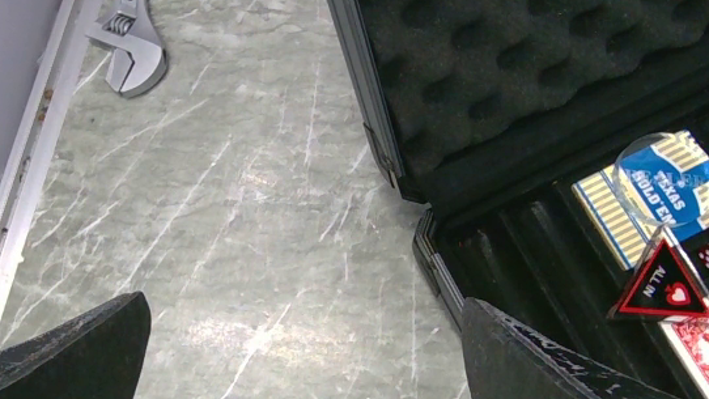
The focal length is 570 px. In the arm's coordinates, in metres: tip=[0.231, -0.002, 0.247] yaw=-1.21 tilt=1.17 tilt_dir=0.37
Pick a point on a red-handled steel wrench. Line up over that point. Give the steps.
Red-handled steel wrench: pixel (128, 35)
Spot straight below the gripper: (321, 367)
Offset right in the image ≈ -0.156 m
Offset up in the image ≈ 0.253 m
Image right, in the arm's axes = (cos(yaw), sin(yaw)) = (cos(-1.21), sin(-1.21)) = (0.353, -0.936)
Image up, in the arm's axes = (-sin(yaw), cos(yaw)) = (0.936, 0.353)
Move = offset right * image right + offset up * image up = -0.156 * (0.353, -0.936) + 0.253 * (0.936, 0.353) = (0.182, 0.235) m
Target = tip + move = (0.231, -0.002) + (0.182, 0.235) = (0.413, 0.233) m
Length of the move = sqrt(0.182^2 + 0.235^2) = 0.297 m
Already lined up (within 0.02 m)? 0.297 >= 0.02, so no
